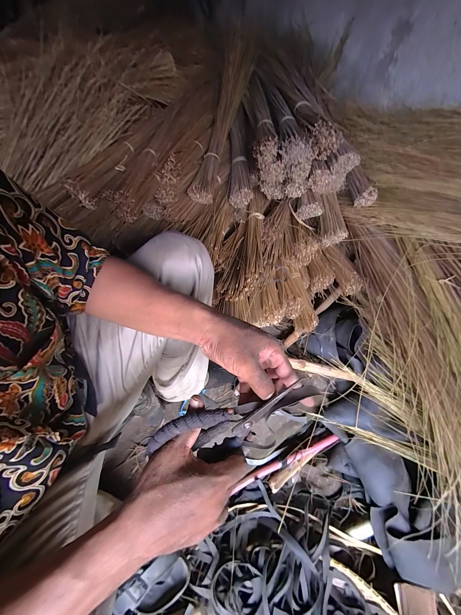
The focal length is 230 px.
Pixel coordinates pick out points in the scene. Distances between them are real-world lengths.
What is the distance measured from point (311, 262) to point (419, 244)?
0.926 ft

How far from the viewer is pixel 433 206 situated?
583 millimetres

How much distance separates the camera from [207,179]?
645 mm

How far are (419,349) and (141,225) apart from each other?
810mm

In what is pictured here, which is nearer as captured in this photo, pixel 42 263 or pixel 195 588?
pixel 42 263

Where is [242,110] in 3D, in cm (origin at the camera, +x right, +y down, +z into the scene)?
(3.7, -61.1, 71.4)

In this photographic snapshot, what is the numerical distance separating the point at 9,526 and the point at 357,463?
2.265ft

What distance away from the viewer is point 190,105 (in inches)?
29.02

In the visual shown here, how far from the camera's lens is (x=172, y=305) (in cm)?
30.2

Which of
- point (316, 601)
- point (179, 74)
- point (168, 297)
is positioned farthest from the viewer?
point (179, 74)

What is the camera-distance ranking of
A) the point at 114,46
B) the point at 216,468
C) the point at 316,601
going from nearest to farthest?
1. the point at 216,468
2. the point at 316,601
3. the point at 114,46

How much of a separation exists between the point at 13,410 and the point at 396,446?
774 mm

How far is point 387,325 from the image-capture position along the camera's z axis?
0.62m

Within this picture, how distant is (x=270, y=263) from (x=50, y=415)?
582 mm

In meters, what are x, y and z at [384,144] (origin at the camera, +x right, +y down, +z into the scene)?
(0.475, -0.501, 0.709)

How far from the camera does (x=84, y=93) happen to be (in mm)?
588

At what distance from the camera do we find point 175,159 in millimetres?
615

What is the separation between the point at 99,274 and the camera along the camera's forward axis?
0.33 meters

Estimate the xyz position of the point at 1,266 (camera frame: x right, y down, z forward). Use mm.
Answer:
(-208, -37, 209)

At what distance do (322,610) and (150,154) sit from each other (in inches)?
44.75

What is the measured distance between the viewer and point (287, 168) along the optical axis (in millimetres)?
604

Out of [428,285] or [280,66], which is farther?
[280,66]

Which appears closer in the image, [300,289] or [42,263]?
[42,263]
